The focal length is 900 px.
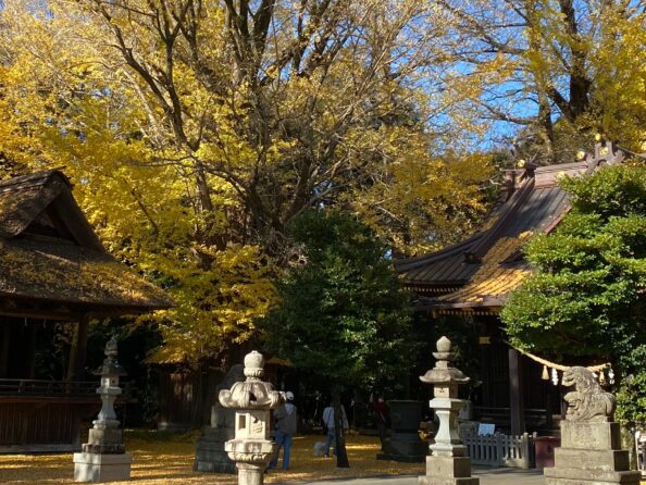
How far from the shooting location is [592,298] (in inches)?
563

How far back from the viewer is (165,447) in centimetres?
2194

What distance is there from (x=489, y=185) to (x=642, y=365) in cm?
1431

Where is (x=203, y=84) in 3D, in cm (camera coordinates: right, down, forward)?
(-263, -350, 1949)

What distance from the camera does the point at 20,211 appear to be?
1917 cm

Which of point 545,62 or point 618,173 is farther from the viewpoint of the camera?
point 545,62

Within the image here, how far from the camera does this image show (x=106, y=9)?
17.8 meters

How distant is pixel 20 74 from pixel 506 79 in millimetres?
13503

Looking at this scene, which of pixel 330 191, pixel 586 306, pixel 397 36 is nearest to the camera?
pixel 586 306

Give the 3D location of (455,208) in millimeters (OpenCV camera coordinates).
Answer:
(3531, -960, 24395)

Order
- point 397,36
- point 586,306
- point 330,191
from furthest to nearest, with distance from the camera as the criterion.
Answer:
point 330,191, point 397,36, point 586,306

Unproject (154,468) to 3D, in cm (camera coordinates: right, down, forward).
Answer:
(-310, 410, 1688)

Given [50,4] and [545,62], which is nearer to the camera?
[50,4]

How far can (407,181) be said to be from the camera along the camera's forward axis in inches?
821

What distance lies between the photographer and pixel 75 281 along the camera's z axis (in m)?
18.6

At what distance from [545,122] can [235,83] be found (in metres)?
11.9

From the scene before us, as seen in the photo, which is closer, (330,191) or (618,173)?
(618,173)

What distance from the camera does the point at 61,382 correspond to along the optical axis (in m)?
19.8

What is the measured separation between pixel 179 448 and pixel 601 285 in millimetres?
11545

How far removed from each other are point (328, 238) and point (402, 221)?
5.34 m

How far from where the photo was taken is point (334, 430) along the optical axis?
60.1 feet

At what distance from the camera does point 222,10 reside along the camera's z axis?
20.2 metres

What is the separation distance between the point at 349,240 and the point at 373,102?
3323 millimetres
